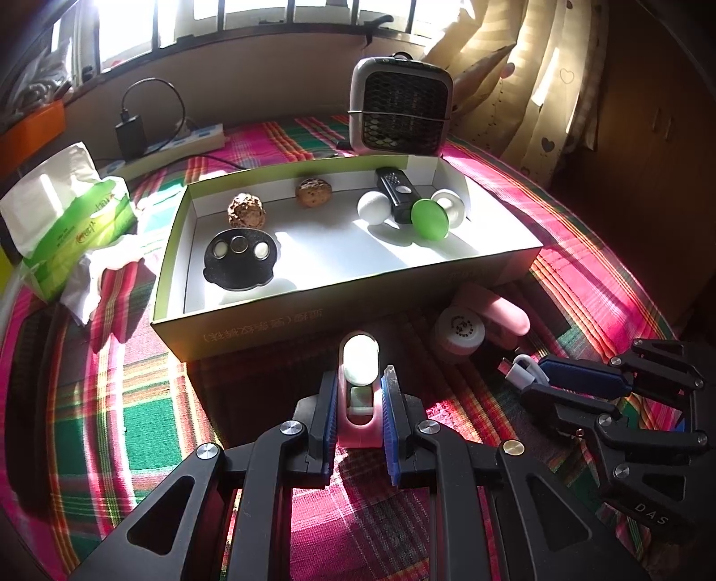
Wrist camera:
Query: What depth does the camera see the shallow cardboard box at (344, 304) at? In cm, please.
Result: 12.9
Query: camera to the green disc at (430, 219) distance pls
In cm, please.
Result: 18.7
Query: Between the pink oblong case at (501, 313) and the black round case at (240, 259), what's the distance? In cm, please.
Result: 15.1
